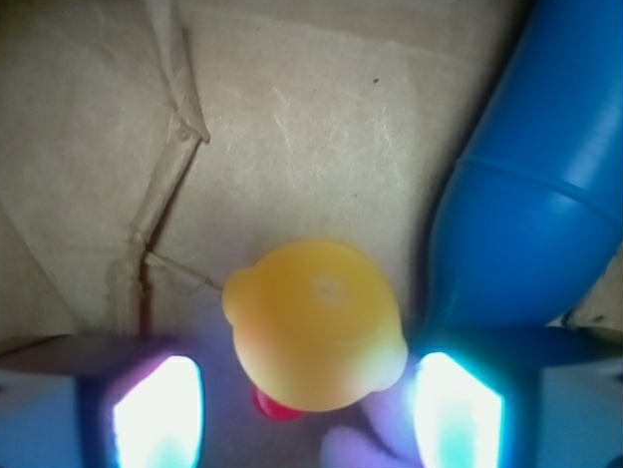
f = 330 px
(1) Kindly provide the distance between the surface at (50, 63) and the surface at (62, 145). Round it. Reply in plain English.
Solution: My estimate is 2 cm.
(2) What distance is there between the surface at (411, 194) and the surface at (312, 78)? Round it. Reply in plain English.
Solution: approx 4 cm
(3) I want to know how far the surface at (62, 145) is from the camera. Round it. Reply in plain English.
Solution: 8 cm from the camera.
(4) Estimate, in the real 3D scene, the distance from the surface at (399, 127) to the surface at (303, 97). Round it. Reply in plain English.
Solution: It comes to 3 cm.
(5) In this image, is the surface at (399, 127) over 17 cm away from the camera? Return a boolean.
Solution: False
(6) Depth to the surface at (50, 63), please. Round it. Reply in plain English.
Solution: It's about 8 cm away.
